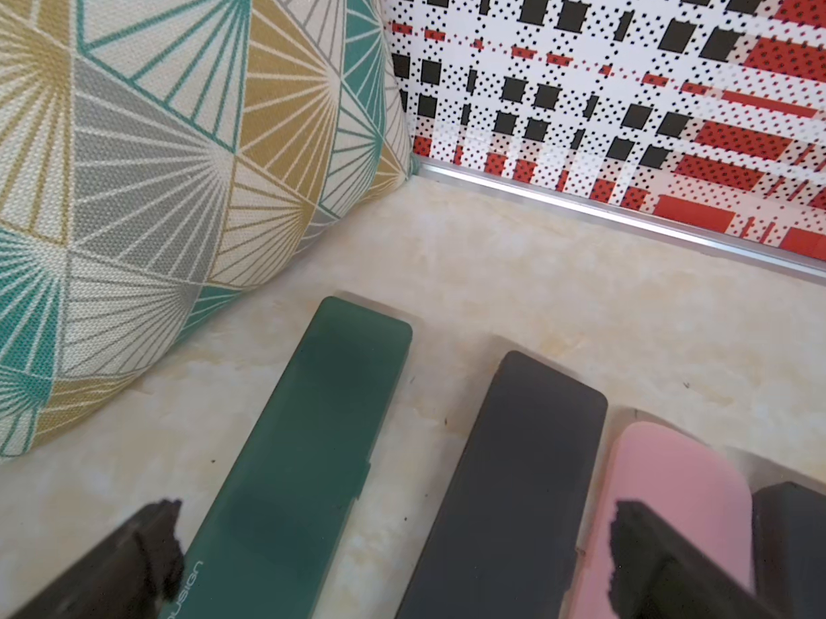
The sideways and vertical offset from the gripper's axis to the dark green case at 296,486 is 2.0 inches left and 4.8 inches down.
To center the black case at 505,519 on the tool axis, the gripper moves 2.4 inches right and 5.1 inches down.
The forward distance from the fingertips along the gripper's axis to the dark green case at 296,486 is 4.3 inches.
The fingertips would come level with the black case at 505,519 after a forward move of 3.8 inches.
